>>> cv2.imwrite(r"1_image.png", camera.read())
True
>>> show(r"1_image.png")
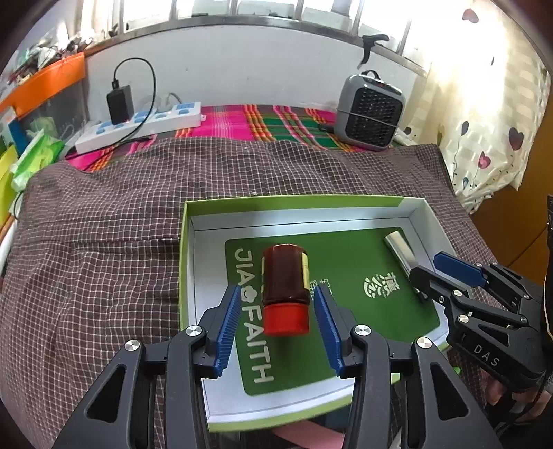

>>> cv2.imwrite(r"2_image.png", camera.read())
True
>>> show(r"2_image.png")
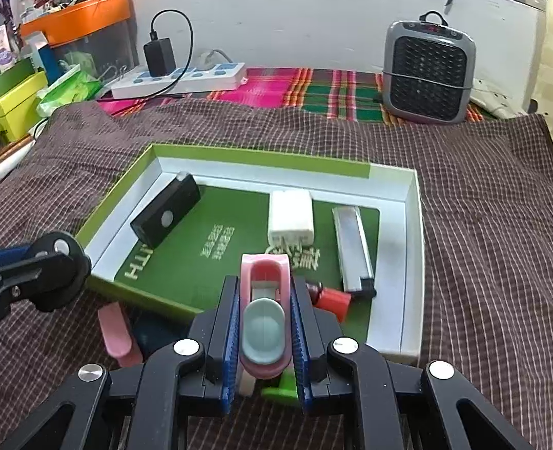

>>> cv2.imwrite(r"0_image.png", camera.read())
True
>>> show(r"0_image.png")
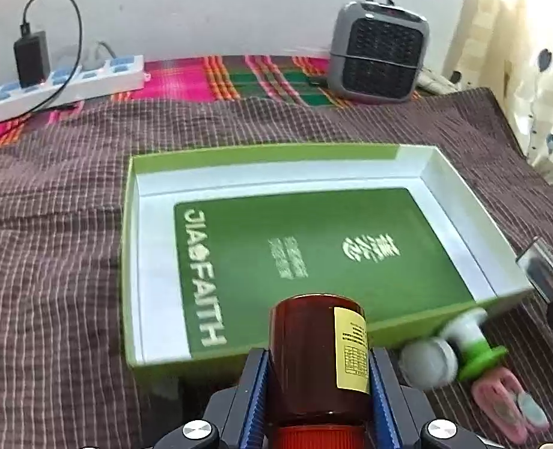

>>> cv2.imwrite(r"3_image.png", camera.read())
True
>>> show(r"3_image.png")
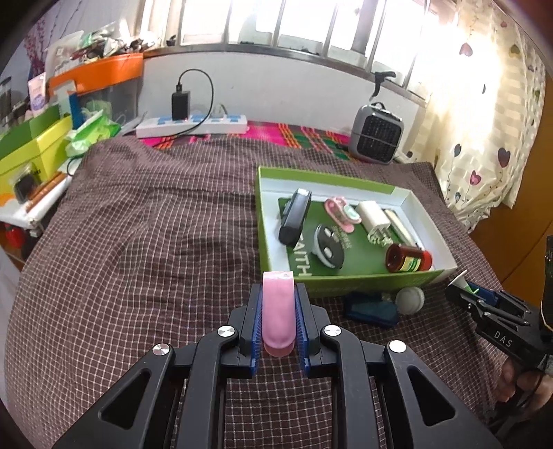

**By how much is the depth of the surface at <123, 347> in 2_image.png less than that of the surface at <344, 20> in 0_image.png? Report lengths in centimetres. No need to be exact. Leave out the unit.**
22

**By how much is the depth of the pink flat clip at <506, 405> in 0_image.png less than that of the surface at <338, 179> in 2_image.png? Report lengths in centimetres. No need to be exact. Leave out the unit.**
10

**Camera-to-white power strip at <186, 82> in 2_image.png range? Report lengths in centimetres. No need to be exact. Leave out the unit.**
47

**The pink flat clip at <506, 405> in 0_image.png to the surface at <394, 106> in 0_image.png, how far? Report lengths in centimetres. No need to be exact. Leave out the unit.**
35

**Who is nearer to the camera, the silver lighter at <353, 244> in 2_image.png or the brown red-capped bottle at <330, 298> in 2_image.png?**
brown red-capped bottle

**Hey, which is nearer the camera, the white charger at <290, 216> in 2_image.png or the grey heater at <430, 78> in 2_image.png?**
white charger

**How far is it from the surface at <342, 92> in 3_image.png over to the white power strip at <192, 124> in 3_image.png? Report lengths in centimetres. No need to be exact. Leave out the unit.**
42

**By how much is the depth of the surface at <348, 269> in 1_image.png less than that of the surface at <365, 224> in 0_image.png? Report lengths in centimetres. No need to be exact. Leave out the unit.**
9

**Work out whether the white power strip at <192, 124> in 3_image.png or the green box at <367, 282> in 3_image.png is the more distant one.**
white power strip

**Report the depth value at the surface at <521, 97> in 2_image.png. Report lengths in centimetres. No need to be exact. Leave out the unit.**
41

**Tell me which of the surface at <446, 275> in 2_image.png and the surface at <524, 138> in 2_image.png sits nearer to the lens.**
surface at <446, 275> in 2_image.png

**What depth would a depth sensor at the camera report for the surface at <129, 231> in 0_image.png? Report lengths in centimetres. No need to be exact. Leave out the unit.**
20

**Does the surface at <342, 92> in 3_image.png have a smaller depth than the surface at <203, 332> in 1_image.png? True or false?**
False.

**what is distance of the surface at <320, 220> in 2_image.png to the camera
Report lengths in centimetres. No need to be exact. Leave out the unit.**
24

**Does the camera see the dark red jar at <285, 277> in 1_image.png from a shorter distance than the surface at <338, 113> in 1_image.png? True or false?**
True.

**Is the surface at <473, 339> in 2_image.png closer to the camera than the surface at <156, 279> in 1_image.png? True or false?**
False.

